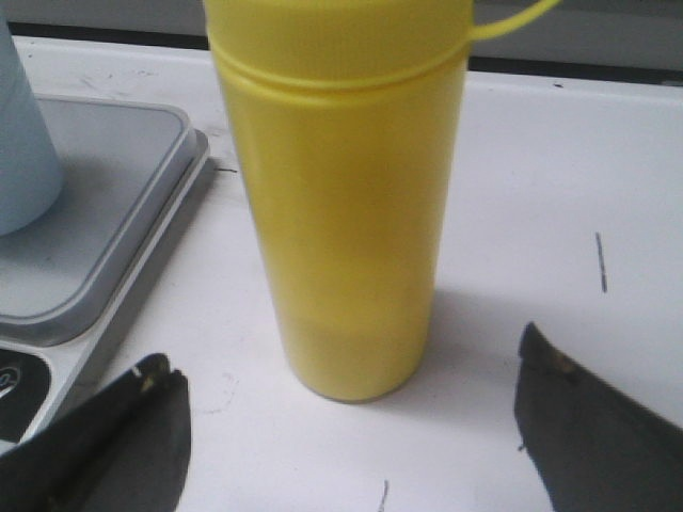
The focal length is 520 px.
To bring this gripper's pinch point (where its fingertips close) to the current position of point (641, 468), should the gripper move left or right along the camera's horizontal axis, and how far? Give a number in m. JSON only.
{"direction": "right", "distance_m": 0.037}

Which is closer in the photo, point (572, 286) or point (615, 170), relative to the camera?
point (572, 286)

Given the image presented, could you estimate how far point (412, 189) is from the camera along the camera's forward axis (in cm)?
13.5

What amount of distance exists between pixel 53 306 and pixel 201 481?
8.8cm

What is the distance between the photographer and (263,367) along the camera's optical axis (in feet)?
0.737

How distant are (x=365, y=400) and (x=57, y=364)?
0.122 m

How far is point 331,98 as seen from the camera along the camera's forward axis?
0.361 feet

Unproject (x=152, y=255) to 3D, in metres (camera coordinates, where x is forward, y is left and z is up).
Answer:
(0.264, 0.093, -0.006)

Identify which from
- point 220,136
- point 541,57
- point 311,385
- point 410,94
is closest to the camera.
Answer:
point 410,94

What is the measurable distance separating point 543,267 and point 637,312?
0.143 ft

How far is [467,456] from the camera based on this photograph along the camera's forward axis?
0.196 meters

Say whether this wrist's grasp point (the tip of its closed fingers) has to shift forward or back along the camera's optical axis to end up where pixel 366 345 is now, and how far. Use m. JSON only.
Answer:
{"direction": "forward", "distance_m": 0.067}

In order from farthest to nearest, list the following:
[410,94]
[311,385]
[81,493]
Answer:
1. [311,385]
2. [410,94]
3. [81,493]

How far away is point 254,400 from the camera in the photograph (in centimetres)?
21.4

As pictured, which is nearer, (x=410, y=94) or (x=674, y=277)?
(x=410, y=94)

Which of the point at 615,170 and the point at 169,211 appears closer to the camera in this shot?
the point at 169,211

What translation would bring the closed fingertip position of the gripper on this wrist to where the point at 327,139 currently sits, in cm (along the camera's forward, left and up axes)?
(0.1, 0.6, 5.5)

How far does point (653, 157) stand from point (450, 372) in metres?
0.194

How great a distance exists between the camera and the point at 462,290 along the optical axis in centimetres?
24.8

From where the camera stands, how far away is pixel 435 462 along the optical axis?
0.637ft

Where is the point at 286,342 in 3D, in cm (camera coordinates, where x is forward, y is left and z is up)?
(20.7, 2.0, -3.9)

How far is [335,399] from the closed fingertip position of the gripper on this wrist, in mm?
102

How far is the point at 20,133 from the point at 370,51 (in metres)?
0.169

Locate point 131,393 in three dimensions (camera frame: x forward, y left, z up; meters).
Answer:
(0.093, 0.036, -0.026)

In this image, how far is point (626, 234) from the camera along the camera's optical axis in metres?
0.269

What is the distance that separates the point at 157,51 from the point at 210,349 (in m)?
0.285

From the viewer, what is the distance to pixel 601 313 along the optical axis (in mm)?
237
